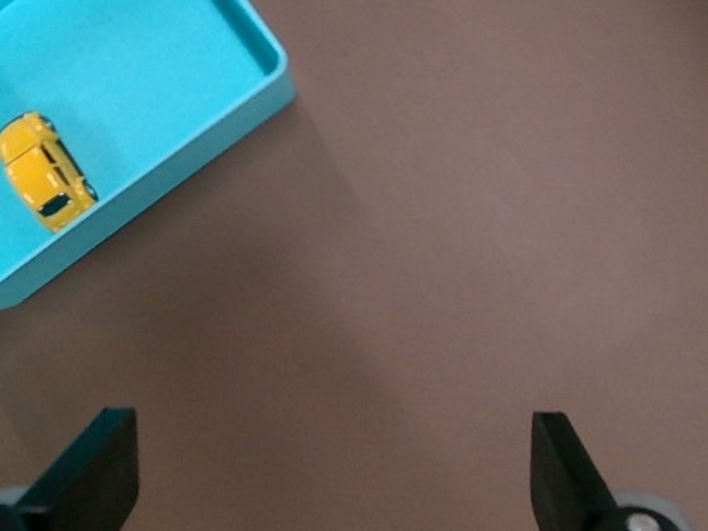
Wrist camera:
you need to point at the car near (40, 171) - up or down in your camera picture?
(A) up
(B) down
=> A
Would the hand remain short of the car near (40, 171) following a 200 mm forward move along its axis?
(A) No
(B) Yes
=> B
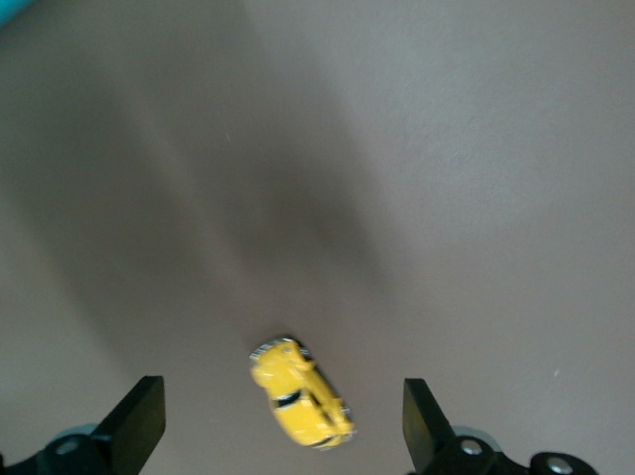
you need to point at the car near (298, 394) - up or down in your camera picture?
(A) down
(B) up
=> A
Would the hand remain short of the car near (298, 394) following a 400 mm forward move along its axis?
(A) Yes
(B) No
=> B
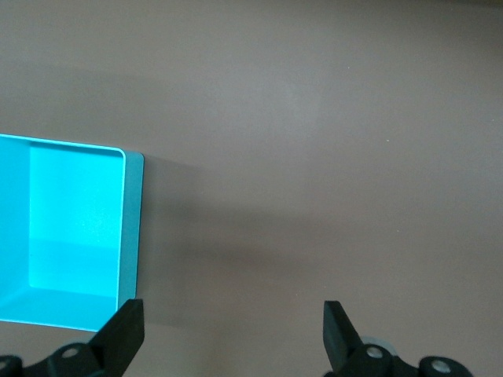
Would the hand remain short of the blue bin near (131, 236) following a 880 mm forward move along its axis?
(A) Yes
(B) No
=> B
